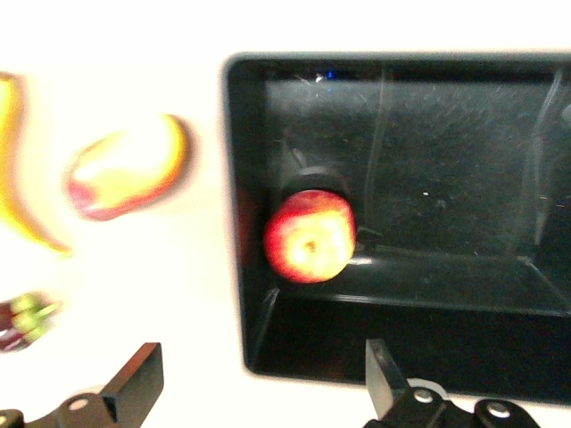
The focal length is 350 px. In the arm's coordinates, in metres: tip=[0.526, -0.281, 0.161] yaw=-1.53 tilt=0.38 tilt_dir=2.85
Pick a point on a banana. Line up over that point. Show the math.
Banana: at (14, 216)
Going straight down, the gripper lands at: (293, 232)
Error right in the image ~ -0.291 m
Error up in the image ~ -0.015 m (measured in the arm's xy plane; from this camera angle, the point appears above the landing spot)
Image right, in the arm's axes = (cos(yaw), sin(yaw)) = (cos(-1.53), sin(-1.53)) = (0.041, -0.999)
Image up, in the arm's axes = (-sin(yaw), cos(yaw)) = (0.999, 0.041)
Move = error right * image right + error up * image up = -0.291 * (0.041, -0.999) + (-0.015) * (0.999, 0.041) = (-0.027, 0.290) m
Target = tip + move = (0.526, -0.281) + (-0.027, 0.290) = (0.499, 0.009) m
Distance to move = sqrt((-0.027)**2 + 0.290**2) = 0.291 m
Lined up already (within 0.02 m)? 0.291 >= 0.02, so no
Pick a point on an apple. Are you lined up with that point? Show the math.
Apple: at (310, 234)
Going straight down, the gripper lands at: (293, 232)
Error right in the image ~ 0.013 m
Error up in the image ~ -0.001 m
Image right, in the arm's axes = (cos(yaw), sin(yaw)) = (cos(-1.53), sin(-1.53)) = (0.041, -0.999)
Image up, in the arm's axes = (-sin(yaw), cos(yaw)) = (0.999, 0.041)
Move = error right * image right + error up * image up = 0.013 * (0.041, -0.999) + (-0.001) * (0.999, 0.041) = (0.000, -0.013) m
Target = tip + move = (0.526, -0.281) + (0.000, -0.013) = (0.526, -0.294) m
Distance to move = sqrt(0.000**2 + (-0.013)**2) = 0.013 m
Lined up (within 0.02 m)? 0.013 < 0.02, so yes
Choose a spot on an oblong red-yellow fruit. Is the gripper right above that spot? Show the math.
Oblong red-yellow fruit: at (123, 171)
Going straight down, the gripper lands at: (293, 232)
Error right in the image ~ -0.132 m
Error up in the image ~ 0.047 m
Image right, in the arm's axes = (cos(yaw), sin(yaw)) = (cos(-1.53), sin(-1.53)) = (0.041, -0.999)
Image up, in the arm's axes = (-sin(yaw), cos(yaw)) = (0.999, 0.041)
Move = error right * image right + error up * image up = -0.132 * (0.041, -0.999) + 0.047 * (0.999, 0.041) = (0.042, 0.134) m
Target = tip + move = (0.526, -0.281) + (0.042, 0.134) = (0.568, -0.147) m
Distance to move = sqrt(0.042**2 + 0.134**2) = 0.140 m
Lined up (within 0.02 m)? 0.140 >= 0.02, so no
